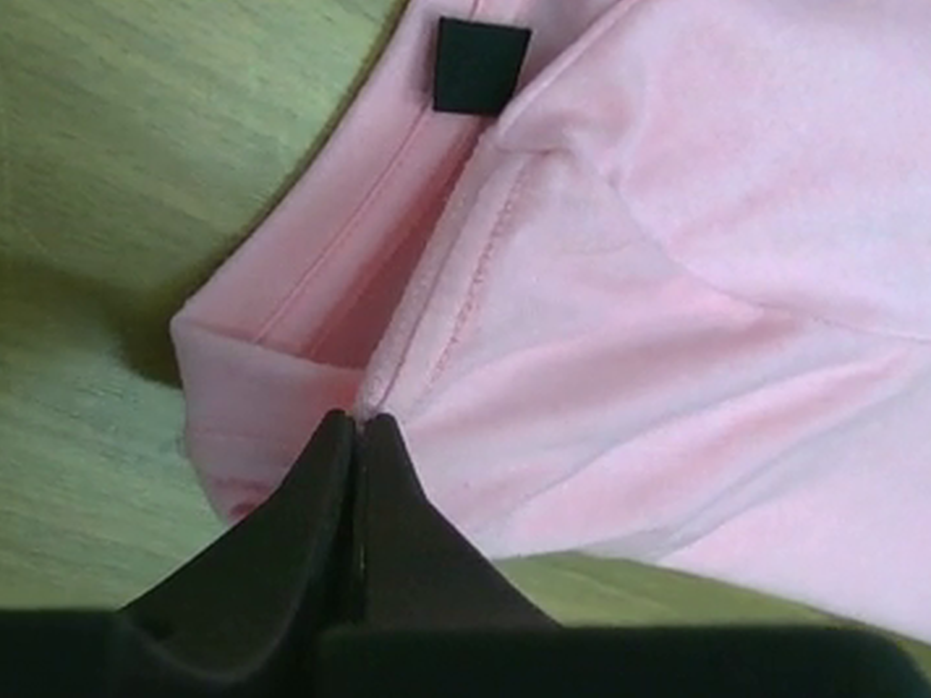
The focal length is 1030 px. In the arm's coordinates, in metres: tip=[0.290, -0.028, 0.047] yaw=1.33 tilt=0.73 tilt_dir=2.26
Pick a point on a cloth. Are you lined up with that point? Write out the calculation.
Cloth: pixel (817, 294)
Spot straight below the gripper: (286, 358)
Gap right in the image ≈ 0.125 m
Gap up in the image ≈ -0.007 m (measured in the arm's xy plane; from this camera angle, the point appears above the landing spot)
Image right, in the arm's axes = (cos(yaw), sin(yaw)) = (cos(1.33), sin(1.33)) = (0.238, 0.971)
Image up, in the arm's axes = (-sin(yaw), cos(yaw)) = (-0.971, 0.238)
Move = gap right × image right + gap up × image up = 0.125 × (0.238, 0.971) + (-0.007) × (-0.971, 0.238) = (0.037, 0.120) m
Target = tip + move = (0.290, -0.028) + (0.037, 0.120) = (0.327, 0.092) m
Distance to move = √(0.037² + 0.120²) = 0.126 m
Lined up (within 0.02 m)? 0.126 ≥ 0.02, so no
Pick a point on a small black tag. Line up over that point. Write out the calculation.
Small black tag: pixel (479, 58)
Spot straight below the gripper: (286, 358)
Gap right in the image ≈ 0.037 m
Gap up in the image ≈ 0.048 m
Image right, in the arm's axes = (cos(yaw), sin(yaw)) = (cos(1.33), sin(1.33)) = (0.238, 0.971)
Image up, in the arm's axes = (-sin(yaw), cos(yaw)) = (-0.971, 0.238)
Move = gap right × image right + gap up × image up = 0.037 × (0.238, 0.971) + 0.048 × (-0.971, 0.238) = (-0.038, 0.047) m
Target = tip + move = (0.290, -0.028) + (-0.038, 0.047) = (0.252, 0.019) m
Distance to move = √((-0.038)² + 0.047²) = 0.060 m
Lined up to begin with (within 0.02 m)? 0.060 ≥ 0.02, so no
